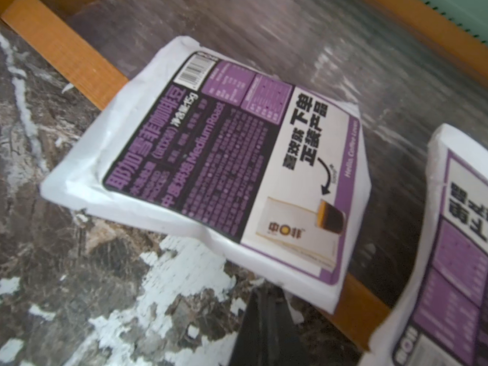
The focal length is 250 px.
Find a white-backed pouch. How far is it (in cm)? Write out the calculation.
Pixel: (219, 155)
Edge pixels: (102, 112), (362, 215)
Apparent size = √((362 − 102)² + (215 − 112)²) = 280 px
True size ≈ 11.7 cm
Distance from the camera = focal length × true size ÷ apparent size = 250 × 11.7 ÷ 280 = 10.4 cm
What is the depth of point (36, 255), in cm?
11.9
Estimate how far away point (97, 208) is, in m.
0.090
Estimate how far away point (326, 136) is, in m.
0.117
